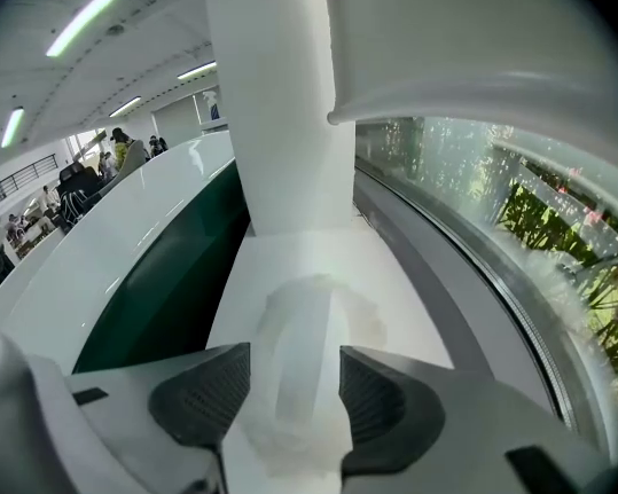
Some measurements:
* **depth diff the spot at <206, 219> - the spot at <143, 277>:** 11.4 cm
* **depth to the spot at <330, 362>:** 15.1 cm
* **depth at the spot at <358, 360>:** 7.3 cm
* **range to the spot at <150, 306>:** 14.3 cm
